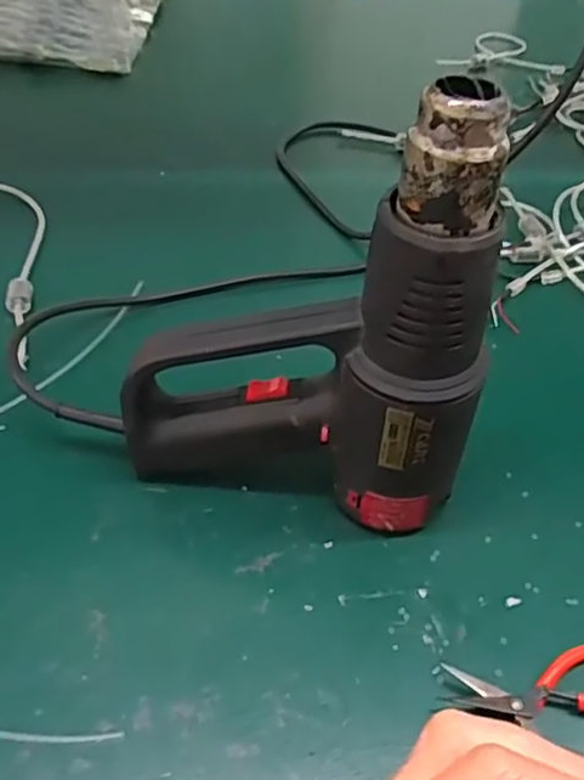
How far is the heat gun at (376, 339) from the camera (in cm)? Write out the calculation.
Endpoints: (425, 89), (422, 526)
True size: about 20.4 cm
Apparent size = sqrt((425 - 422)^2 + (526 - 89)^2) = 437 px
Focal length: about 690 px
Depth = focal length * true size / apparent size = 690 * 20.4 / 437 = 32.2 cm
